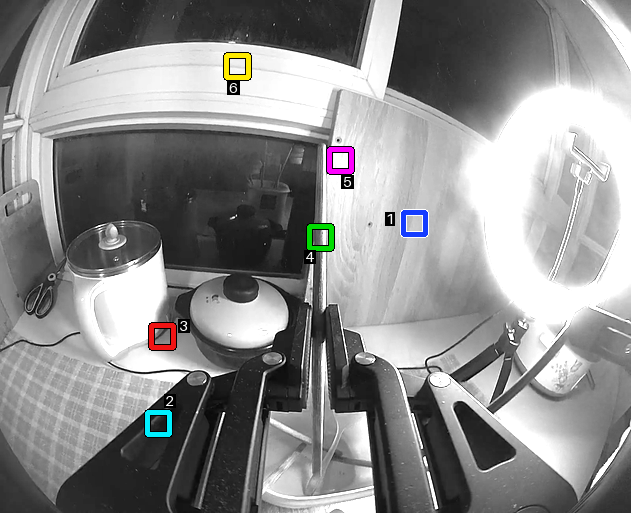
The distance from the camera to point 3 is 0.32 m.
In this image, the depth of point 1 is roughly 0.41 m.
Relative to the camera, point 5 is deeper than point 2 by 0.30 m.
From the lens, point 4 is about 0.14 m away.
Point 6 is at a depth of 0.27 m.
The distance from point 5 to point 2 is 0.36 m.
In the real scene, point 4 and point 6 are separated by 0.32 m, point to point.
